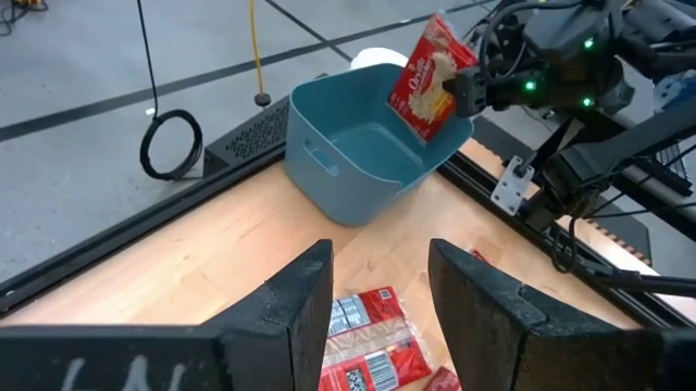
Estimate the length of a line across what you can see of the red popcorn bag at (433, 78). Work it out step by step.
Real size ≈ 14.8 cm
Edge pixels: (409, 126), (455, 37)
Apparent size = √((455 − 409)² + (126 − 37)²) = 100 px
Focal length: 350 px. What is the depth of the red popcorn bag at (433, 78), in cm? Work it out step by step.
Depth = focal length × real size ÷ apparent size = 350 × 14.8 ÷ 100 = 51.8 cm
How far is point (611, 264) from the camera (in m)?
0.58
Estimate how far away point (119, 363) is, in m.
0.04
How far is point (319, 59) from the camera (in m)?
2.29
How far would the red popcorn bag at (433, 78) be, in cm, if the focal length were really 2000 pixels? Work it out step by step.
Depth = focal length × real size ÷ apparent size = 2000 × 14.8 ÷ 100 = 296.0 cm
